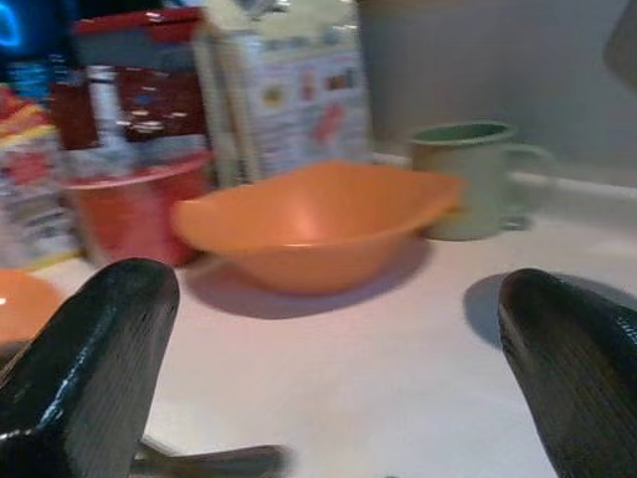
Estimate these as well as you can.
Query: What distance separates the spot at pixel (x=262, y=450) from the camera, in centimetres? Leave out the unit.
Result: 20.7
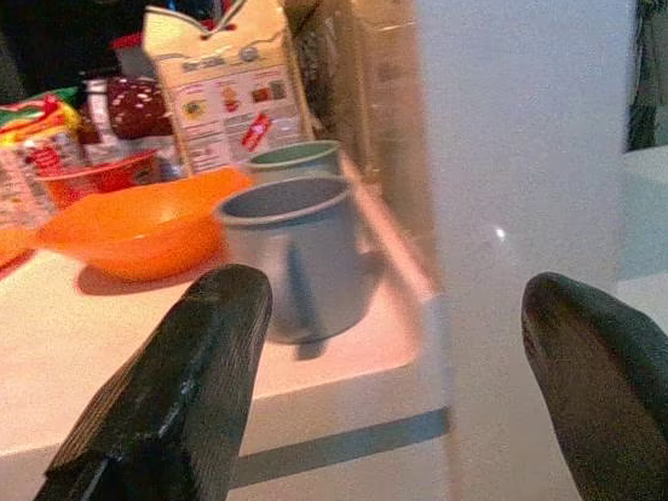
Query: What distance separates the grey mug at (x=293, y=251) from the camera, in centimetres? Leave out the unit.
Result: 26.2
